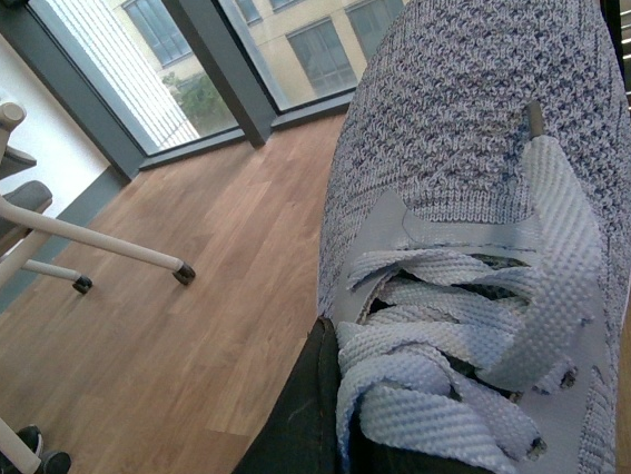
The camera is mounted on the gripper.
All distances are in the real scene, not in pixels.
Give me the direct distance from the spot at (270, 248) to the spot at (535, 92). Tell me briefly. Around 1033 millimeters.
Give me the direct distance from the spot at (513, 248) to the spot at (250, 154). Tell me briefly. Around 1662 millimeters.
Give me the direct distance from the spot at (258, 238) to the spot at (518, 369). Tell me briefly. Around 1124 millimeters.
